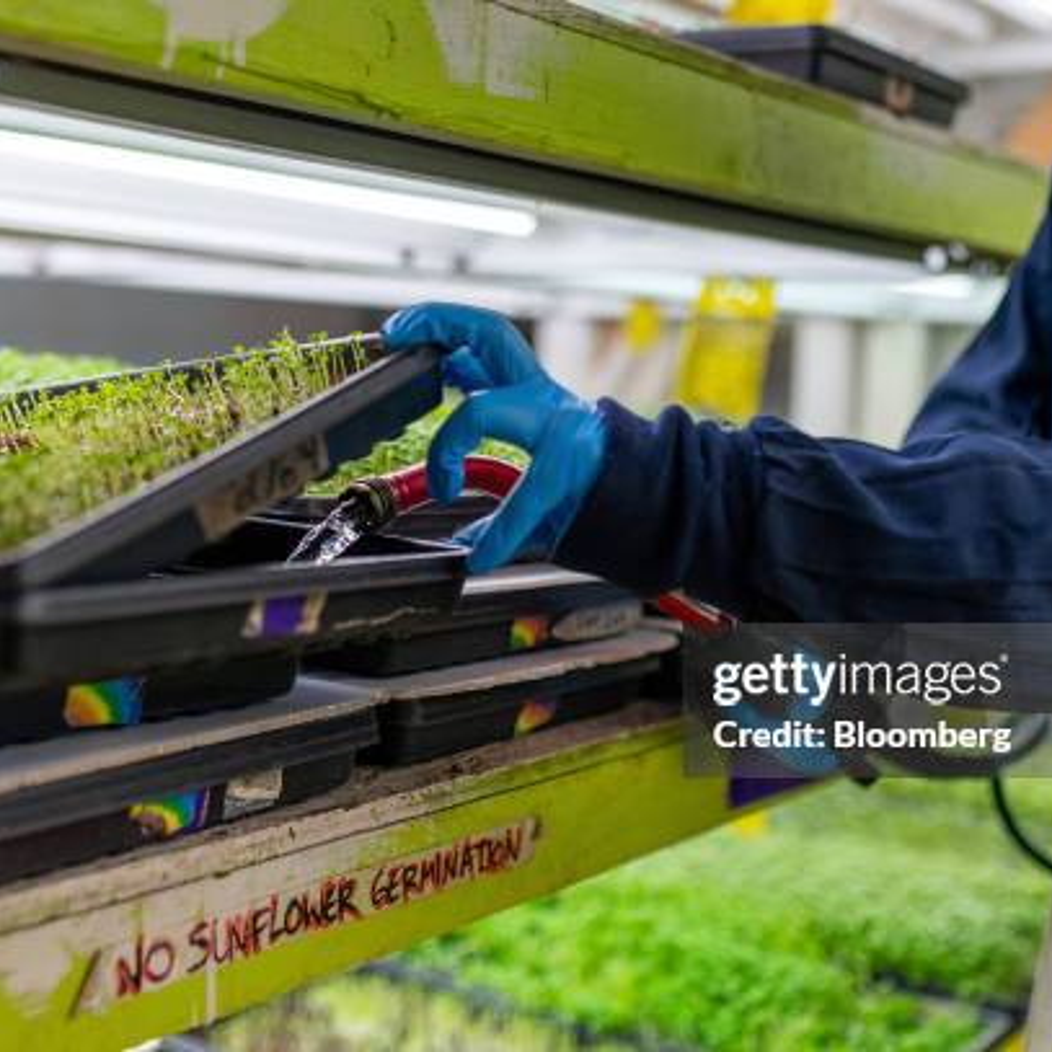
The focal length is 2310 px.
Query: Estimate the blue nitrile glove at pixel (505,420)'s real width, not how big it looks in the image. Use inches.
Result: ~4.3 in
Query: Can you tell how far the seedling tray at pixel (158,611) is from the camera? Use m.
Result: ~1.390 m
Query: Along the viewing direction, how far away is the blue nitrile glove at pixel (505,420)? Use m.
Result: ~1.540 m
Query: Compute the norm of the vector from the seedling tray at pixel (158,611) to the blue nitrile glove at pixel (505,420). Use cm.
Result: ~28.3 cm
